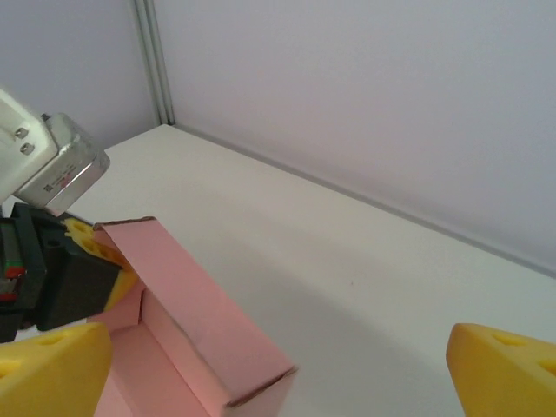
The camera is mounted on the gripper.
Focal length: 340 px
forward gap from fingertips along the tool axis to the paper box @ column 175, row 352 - 116 mm
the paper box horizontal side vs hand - left
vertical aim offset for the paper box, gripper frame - 141 mm down
